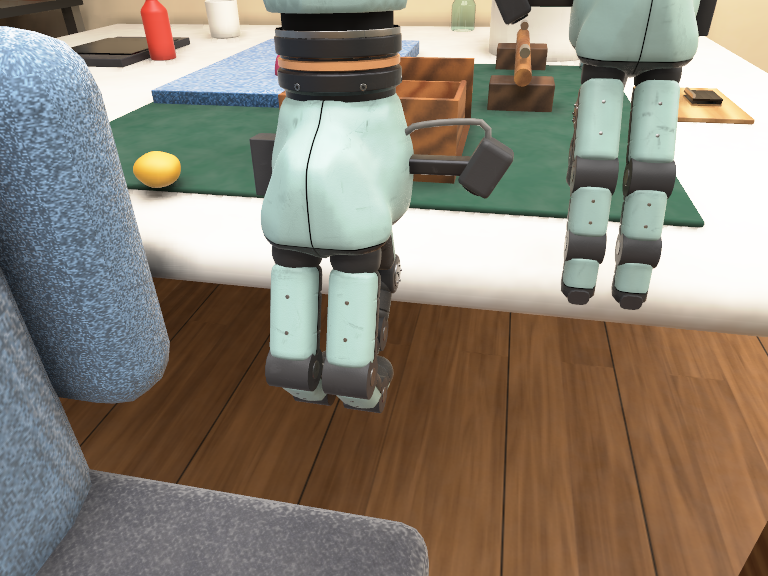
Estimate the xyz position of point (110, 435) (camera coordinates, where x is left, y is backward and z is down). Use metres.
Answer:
(0.657, -1.364, 0.354)

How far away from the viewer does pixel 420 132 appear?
0.622 metres

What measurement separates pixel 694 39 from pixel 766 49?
5.584 ft

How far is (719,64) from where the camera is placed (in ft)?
3.965

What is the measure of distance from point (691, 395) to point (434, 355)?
663mm

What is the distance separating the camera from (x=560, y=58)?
126.2 cm

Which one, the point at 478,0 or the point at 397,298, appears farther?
the point at 478,0

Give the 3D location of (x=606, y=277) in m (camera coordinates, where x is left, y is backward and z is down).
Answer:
(-0.190, -0.486, -0.009)

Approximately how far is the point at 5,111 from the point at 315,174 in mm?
274

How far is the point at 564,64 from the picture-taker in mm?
1239

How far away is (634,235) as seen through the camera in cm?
32.8

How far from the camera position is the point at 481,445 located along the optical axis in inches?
51.81

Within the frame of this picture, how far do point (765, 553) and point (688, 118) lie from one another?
2.009 ft

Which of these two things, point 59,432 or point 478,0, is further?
point 478,0

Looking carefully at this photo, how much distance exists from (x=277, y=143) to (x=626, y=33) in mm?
197

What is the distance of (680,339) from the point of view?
1.639m

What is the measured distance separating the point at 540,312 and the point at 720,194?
288 millimetres

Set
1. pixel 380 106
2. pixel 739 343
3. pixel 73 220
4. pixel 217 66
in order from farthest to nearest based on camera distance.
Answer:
pixel 739 343 > pixel 217 66 > pixel 73 220 > pixel 380 106

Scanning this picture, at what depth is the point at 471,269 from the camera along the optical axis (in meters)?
0.505

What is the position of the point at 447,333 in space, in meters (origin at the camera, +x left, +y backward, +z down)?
(-0.188, -1.685, 0.135)

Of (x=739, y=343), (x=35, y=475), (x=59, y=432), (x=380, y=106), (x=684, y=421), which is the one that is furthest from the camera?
(x=739, y=343)

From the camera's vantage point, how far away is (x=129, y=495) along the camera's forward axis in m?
0.542

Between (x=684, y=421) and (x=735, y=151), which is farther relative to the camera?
(x=684, y=421)
